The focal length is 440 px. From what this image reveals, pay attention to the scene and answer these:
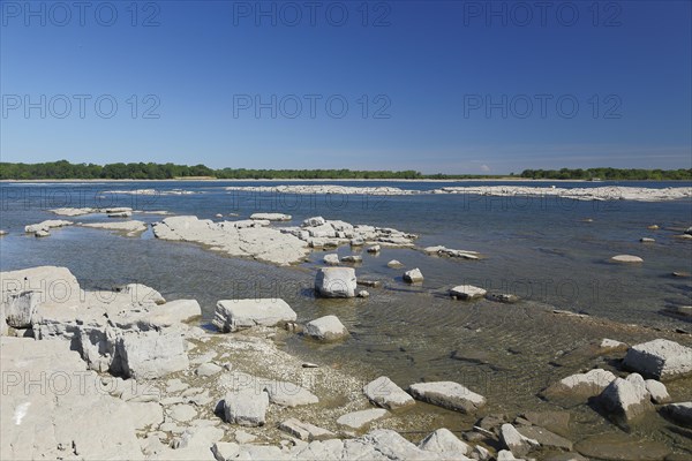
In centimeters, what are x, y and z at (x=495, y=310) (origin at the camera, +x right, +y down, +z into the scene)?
(458, 246, 1354)

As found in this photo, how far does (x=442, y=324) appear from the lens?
12.2 m

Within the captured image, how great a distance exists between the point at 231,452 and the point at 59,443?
2.05 meters

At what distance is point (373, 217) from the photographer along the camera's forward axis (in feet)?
147

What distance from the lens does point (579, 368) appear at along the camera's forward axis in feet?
31.0

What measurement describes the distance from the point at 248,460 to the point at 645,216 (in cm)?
5282

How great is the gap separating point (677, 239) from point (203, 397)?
3318 centimetres

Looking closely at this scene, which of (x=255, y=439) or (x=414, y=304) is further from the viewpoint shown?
(x=414, y=304)

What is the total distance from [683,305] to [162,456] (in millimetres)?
15776

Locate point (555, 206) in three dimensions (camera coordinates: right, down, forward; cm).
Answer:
(2799, -316, 5909)

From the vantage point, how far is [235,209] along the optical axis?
178 ft

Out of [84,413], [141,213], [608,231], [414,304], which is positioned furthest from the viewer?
[141,213]

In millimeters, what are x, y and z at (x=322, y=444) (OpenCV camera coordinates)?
(-316, 2857, 5902)

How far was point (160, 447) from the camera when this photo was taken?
5645mm

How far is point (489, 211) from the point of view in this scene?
5175cm

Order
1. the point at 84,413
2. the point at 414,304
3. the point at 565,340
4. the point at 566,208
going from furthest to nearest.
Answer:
1. the point at 566,208
2. the point at 414,304
3. the point at 565,340
4. the point at 84,413

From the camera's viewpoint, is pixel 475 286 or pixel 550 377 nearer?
pixel 550 377

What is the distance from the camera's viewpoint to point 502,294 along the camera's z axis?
1498 cm

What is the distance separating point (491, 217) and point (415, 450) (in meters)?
41.7

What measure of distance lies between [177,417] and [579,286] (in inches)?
606

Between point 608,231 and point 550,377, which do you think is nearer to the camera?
point 550,377

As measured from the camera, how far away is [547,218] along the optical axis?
144 feet

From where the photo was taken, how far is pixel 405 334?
11.3 metres
